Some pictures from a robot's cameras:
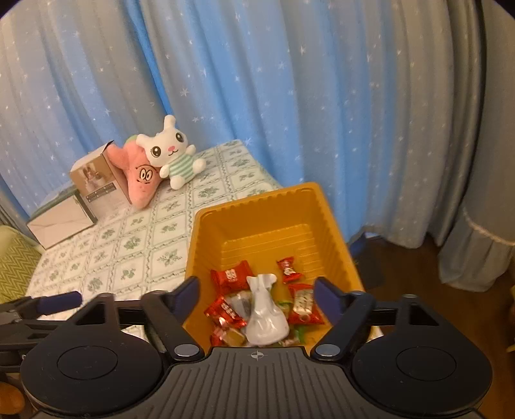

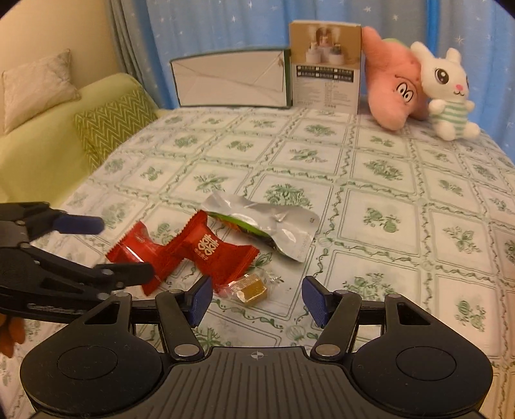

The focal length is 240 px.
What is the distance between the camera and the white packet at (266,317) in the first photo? It's about 27.1 cm away.
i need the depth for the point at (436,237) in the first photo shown That's 104.6 cm.
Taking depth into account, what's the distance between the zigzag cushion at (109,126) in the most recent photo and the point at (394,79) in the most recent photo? Roughly 110.6 cm.
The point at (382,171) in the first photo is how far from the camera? 96.4 cm or so.
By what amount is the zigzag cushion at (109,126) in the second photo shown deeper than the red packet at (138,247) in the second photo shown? Around 71.1 cm, I think.
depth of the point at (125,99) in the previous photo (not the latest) 64.4 cm.
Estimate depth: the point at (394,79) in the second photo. It's roughly 32.8 cm from the lens.
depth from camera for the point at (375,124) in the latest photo It's roughly 36.6 cm from the lens.
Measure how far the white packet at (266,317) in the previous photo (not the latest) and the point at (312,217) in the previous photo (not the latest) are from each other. Close to 18.9 cm.
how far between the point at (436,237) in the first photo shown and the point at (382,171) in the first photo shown Around 52.8 cm, point to point.
